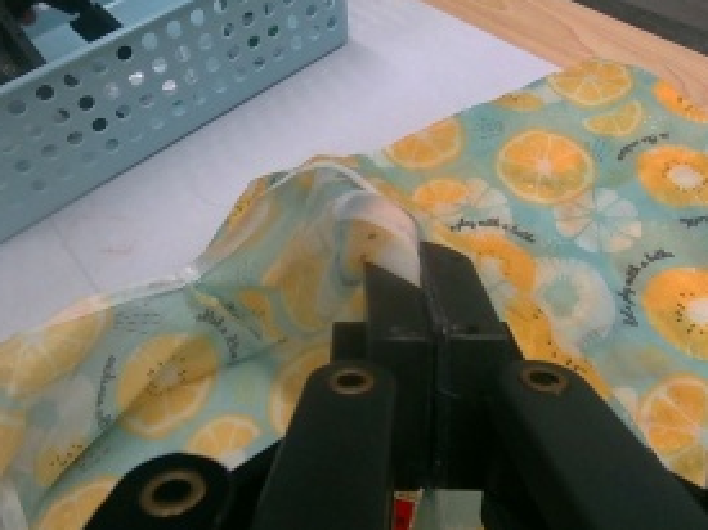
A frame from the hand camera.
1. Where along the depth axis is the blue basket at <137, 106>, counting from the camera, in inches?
12.4
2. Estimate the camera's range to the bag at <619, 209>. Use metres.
0.276
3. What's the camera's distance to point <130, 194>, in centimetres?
32.9
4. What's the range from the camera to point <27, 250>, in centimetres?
31.3
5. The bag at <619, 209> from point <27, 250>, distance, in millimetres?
317
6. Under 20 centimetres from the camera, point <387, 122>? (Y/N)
N
